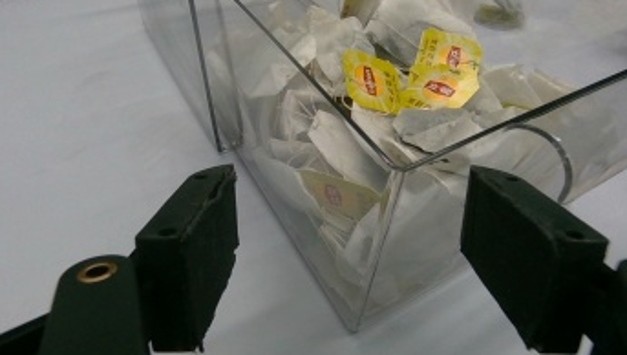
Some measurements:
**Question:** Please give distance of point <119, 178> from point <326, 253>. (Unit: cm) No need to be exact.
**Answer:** about 13 cm

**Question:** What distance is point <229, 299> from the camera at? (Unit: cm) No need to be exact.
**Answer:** about 17 cm

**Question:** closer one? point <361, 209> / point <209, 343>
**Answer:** point <361, 209>

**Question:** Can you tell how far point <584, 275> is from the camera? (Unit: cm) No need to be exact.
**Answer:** about 7 cm

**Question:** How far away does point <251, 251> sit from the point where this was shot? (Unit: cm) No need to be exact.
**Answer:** about 19 cm

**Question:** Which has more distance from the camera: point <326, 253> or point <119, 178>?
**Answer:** point <119, 178>

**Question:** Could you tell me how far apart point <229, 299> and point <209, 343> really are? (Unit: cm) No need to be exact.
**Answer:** about 2 cm

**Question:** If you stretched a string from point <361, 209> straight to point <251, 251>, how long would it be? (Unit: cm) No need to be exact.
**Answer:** about 10 cm

